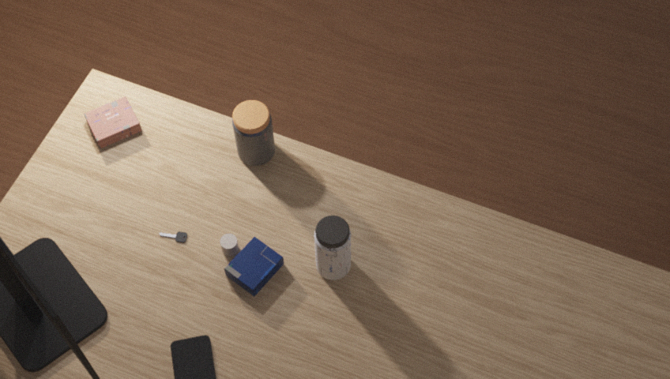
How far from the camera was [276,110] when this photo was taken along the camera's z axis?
2843 millimetres

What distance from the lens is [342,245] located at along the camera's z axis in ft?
5.335

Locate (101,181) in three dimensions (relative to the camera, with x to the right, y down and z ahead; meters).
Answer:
(-0.447, -0.016, 1.839)

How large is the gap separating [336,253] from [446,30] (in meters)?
1.526

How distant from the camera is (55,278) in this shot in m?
1.725

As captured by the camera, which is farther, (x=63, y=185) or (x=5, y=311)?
(x=63, y=185)

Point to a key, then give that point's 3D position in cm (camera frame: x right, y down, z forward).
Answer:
(177, 236), at (-29.1, 8.7, 177.3)

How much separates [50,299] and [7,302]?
75mm

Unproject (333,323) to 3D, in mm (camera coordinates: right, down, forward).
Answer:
(-3, 235, 1686)

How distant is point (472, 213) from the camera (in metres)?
1.794

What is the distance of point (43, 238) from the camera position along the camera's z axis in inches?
69.54

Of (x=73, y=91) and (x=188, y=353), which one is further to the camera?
(x=73, y=91)

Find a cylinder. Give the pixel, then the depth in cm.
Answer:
(229, 245), 173.2 cm

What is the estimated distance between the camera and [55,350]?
165.6 centimetres

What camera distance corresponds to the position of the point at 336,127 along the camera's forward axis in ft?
9.220

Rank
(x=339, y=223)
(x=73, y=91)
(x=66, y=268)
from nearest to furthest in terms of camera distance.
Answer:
(x=339, y=223)
(x=66, y=268)
(x=73, y=91)

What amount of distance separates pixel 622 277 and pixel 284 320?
24.07 inches

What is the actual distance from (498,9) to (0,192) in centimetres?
160.3

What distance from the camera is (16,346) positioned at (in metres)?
1.661
